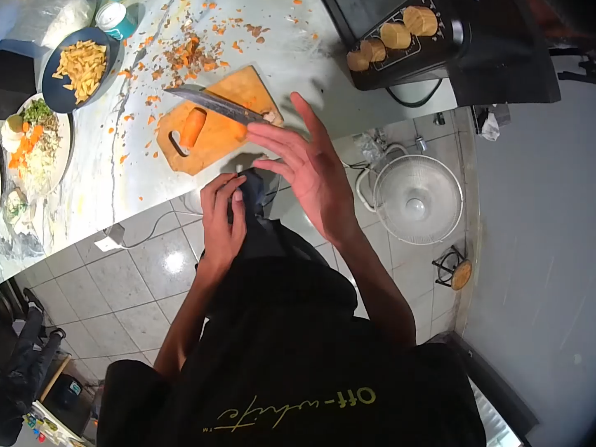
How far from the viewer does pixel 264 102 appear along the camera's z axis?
1.448ft

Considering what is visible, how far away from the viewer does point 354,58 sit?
38.8 centimetres

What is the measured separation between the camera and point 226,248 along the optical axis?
15.29 inches

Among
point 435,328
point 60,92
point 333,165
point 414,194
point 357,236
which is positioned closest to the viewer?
point 333,165

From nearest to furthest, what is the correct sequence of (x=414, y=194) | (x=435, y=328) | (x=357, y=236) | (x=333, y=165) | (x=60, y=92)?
(x=333, y=165)
(x=357, y=236)
(x=60, y=92)
(x=414, y=194)
(x=435, y=328)

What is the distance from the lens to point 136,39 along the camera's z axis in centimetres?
34.2

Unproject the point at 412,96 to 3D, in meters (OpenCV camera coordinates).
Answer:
(0.288, -0.299, 0.515)

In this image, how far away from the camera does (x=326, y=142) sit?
249mm

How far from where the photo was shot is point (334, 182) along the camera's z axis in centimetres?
24.4

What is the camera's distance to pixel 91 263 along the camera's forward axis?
1.292m

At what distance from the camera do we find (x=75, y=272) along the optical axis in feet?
4.111

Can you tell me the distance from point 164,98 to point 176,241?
1.168 meters

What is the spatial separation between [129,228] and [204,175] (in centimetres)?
109.1

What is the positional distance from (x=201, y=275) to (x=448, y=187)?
123.3 cm

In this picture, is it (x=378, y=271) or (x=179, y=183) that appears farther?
(x=179, y=183)

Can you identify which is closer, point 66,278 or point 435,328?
point 66,278

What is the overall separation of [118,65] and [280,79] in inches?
13.72

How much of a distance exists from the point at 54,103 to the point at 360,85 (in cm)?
68.9

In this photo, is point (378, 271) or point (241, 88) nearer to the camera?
point (378, 271)

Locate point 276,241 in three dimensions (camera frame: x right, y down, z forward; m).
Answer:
(-0.051, 0.042, 0.597)

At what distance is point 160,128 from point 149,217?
3.346ft

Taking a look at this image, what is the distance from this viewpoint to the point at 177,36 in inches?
14.43

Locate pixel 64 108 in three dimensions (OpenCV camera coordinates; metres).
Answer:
(-0.489, -0.252, 0.323)
